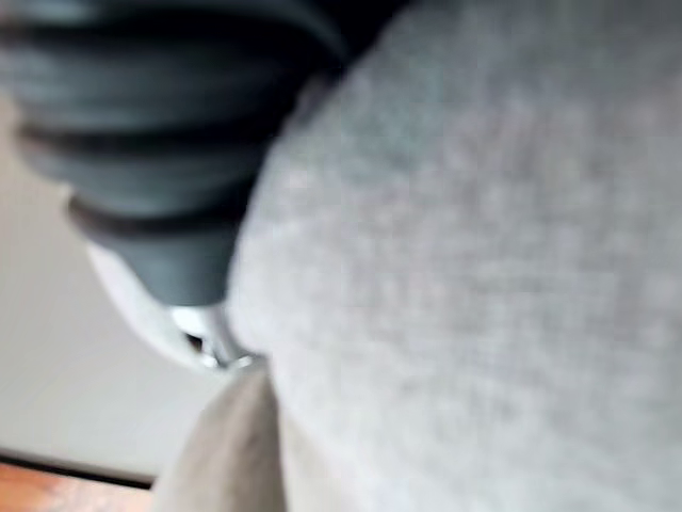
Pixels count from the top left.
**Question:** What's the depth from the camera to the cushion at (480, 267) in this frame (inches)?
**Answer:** Close to 2.2 in.

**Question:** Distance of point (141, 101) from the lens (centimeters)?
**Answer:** Point (141, 101) sits about 4.6 cm away.

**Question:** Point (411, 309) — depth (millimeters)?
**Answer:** About 61 mm from the camera.

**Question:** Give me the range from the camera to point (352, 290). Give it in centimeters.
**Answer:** About 6.0 cm.

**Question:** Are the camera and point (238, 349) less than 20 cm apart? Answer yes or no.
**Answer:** yes

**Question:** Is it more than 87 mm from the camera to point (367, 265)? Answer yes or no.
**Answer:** no

